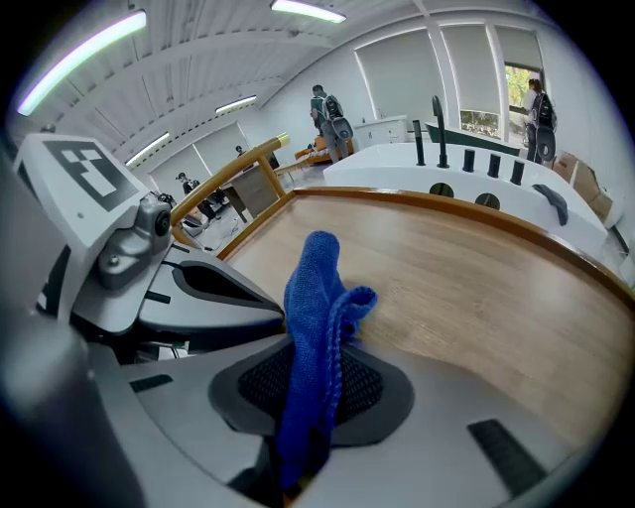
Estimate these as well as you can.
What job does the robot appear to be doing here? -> It seems to be handling a cloth at a wooden table, perhaps to wipe it.
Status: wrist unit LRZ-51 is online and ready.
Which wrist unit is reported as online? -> LRZ-51
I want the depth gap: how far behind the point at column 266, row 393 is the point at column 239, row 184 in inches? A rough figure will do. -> 59
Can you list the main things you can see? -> I can see a blue cloth, a wooden tabletop, a white basin with a black faucet, people with backpacks, window blinds, ceiling lights and parts of the gripper.
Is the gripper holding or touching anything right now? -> Yes, a blue cloth is in the gripper.
